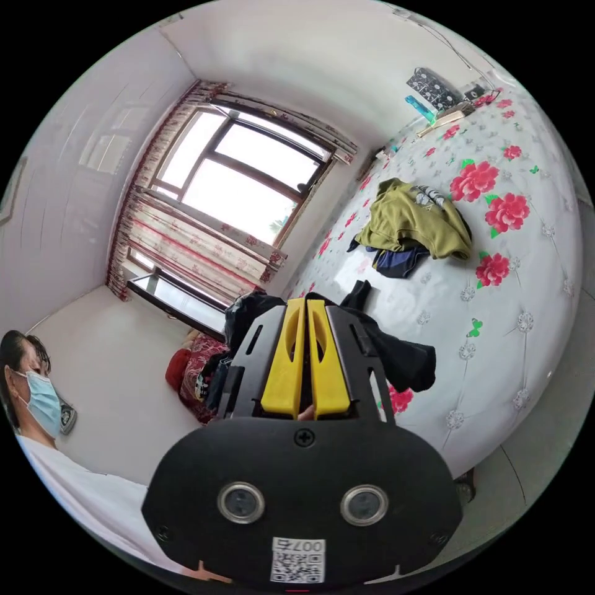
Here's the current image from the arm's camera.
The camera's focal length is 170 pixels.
distance camera to the surface at (x=168, y=245): 6 ft.
the surface at (x=225, y=155) distance from viewpoint: 5 ft.
nearer to lens (the surface at (x=173, y=261) / the surface at (x=383, y=285)): The surface at (x=383, y=285).
the surface at (x=194, y=381) depth (from camera): 4 ft.
real distance the surface at (x=255, y=281) to the surface at (x=225, y=155): 5 ft.
the surface at (x=255, y=281) z distance from camera: 6 ft.
the surface at (x=245, y=221) distance from viewpoint: 6 ft.
